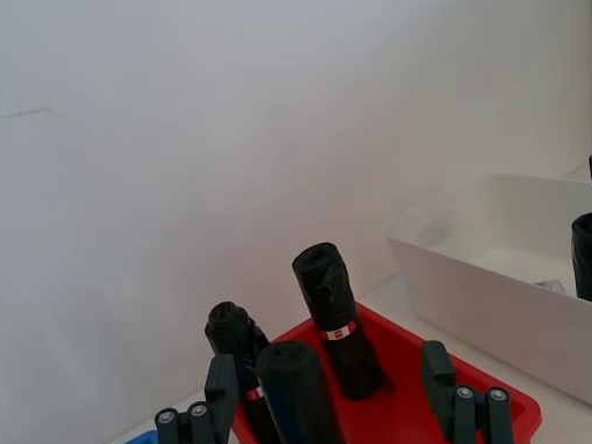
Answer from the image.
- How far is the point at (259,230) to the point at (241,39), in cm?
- 21.5 cm
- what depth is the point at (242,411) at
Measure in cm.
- 38.7 cm
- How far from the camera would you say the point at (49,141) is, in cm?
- 42.9 cm
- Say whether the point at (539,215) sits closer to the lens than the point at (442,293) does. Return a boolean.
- False
